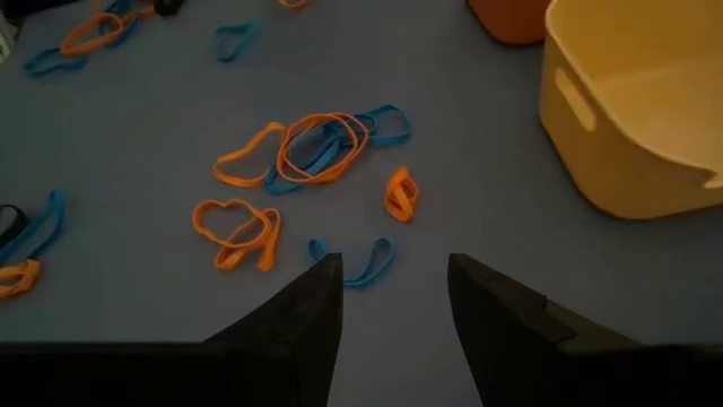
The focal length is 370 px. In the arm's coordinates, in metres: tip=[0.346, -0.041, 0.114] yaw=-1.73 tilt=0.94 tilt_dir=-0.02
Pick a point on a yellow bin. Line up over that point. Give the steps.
Yellow bin: at (630, 96)
Spot straight below the gripper: (422, 348)
Error right in the image ≈ 0.170 m
Error up in the image ≈ 0.173 m
Image right, in the arm's axes = (cos(yaw), sin(yaw)) = (cos(-1.73), sin(-1.73)) = (-0.159, -0.987)
Image up, in the arm's axes = (-sin(yaw), cos(yaw)) = (0.987, -0.159)
Move = error right · image right + error up · image up = 0.170 · (-0.159, -0.987) + 0.173 · (0.987, -0.159) = (0.144, -0.195) m
Target = tip + move = (0.346, -0.041) + (0.144, -0.195) = (0.490, -0.236) m
Length of the move = √(0.144² + (-0.195)²) = 0.242 m
Lined up before moving (within 0.02 m)? 0.242 ≥ 0.02, so no
